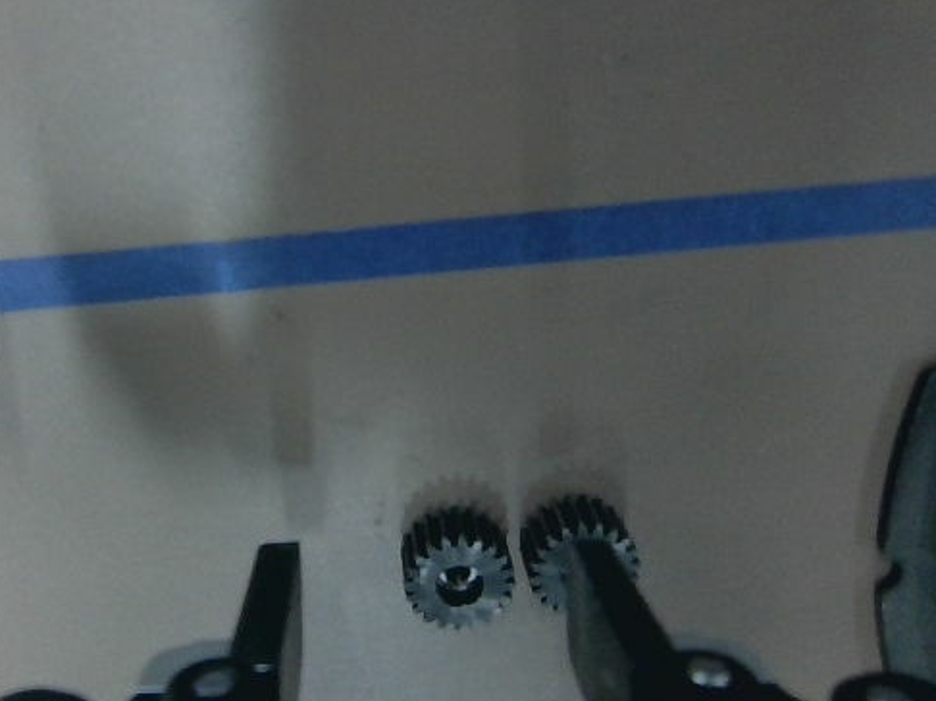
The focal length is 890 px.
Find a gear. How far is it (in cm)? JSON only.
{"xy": [455, 551], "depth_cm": 17.5}
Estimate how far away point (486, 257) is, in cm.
16.4
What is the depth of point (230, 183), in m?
0.16
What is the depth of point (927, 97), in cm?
15.7
